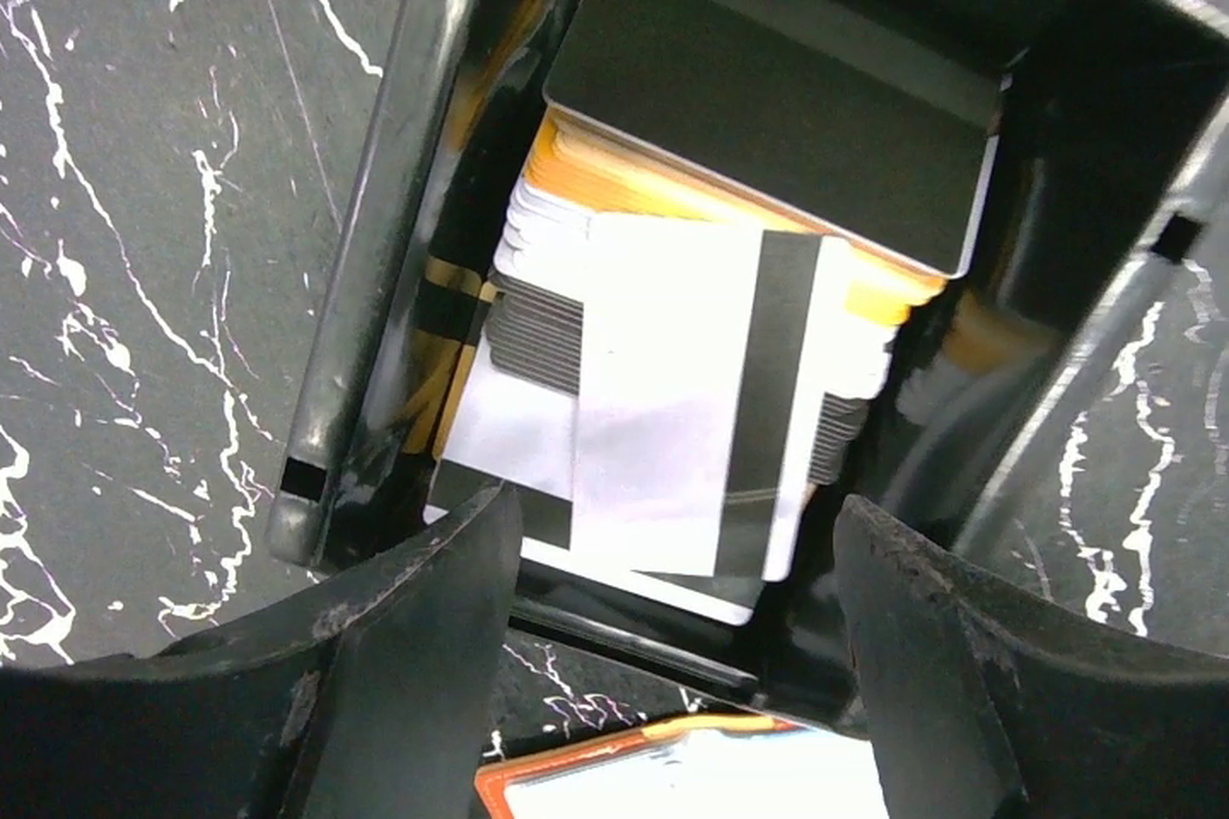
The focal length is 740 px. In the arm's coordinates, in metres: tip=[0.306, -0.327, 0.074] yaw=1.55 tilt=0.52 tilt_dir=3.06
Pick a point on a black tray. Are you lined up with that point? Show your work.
Black tray: at (1151, 86)
Where the gripper would land: (669, 464)
Offset right in the picture ≈ 0.076 m
Offset up in the picture ≈ 0.079 m
Picture right, in the arm's axes = (cos(yaw), sin(yaw)) = (cos(1.55), sin(1.55)) = (0.021, 1.000)
Picture up, in the arm's axes = (-sin(yaw), cos(yaw)) = (-1.000, 0.021)
Move = offset right × picture right + offset up × picture up = 0.076 × (0.021, 1.000) + 0.079 × (-1.000, 0.021) = (-0.077, 0.078) m
Goal = tip + move = (0.306, -0.327) + (-0.077, 0.078) = (0.229, -0.249) m
Length of the move = √((-0.077)² + 0.078²) = 0.110 m
Lined up (within 0.02 m)? 0.110 ≥ 0.02, so no
